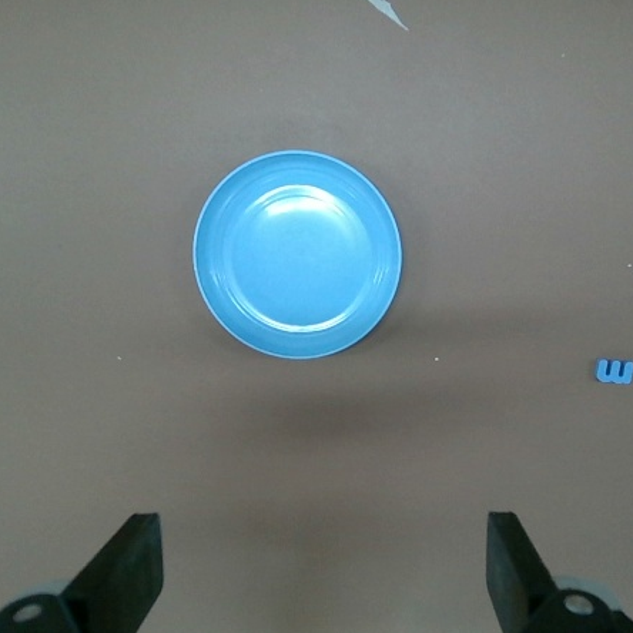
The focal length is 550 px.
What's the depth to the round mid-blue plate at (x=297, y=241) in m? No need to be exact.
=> The depth is 0.54 meters.
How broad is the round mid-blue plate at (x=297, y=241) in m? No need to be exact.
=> Roughly 0.20 meters.
